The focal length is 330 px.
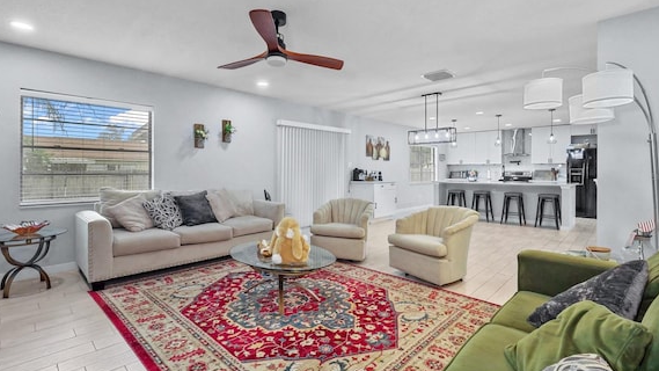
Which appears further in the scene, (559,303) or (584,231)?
(584,231)

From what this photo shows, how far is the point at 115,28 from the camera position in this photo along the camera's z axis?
3040mm

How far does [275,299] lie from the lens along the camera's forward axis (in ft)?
9.86

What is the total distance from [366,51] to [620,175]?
2.68 m

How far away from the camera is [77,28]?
9.91 feet

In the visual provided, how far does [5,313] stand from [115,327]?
110cm

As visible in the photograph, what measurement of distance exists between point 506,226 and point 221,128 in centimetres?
606

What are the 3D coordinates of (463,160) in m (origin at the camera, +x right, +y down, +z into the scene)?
(4.34, -0.82, 10.80)

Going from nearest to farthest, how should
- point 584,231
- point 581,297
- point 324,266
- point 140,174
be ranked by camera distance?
point 581,297, point 324,266, point 140,174, point 584,231

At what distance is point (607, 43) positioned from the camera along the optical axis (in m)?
2.98

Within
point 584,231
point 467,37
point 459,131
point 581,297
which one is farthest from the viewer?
point 459,131

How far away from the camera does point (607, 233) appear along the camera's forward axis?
3082mm

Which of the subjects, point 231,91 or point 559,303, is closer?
point 559,303

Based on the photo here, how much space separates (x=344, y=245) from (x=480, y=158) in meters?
7.79

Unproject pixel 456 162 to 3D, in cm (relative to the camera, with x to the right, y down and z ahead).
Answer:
(419, -76, 1097)

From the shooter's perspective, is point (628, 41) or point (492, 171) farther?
point (492, 171)

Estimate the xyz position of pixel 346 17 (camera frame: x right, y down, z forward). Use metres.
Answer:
(0.15, -1.49, 2.89)

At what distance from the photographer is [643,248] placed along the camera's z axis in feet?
9.25

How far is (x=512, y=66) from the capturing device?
424cm

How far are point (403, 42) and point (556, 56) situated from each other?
189 centimetres

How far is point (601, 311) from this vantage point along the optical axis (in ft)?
3.88

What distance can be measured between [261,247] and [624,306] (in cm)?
244

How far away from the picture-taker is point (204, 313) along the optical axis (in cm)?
274
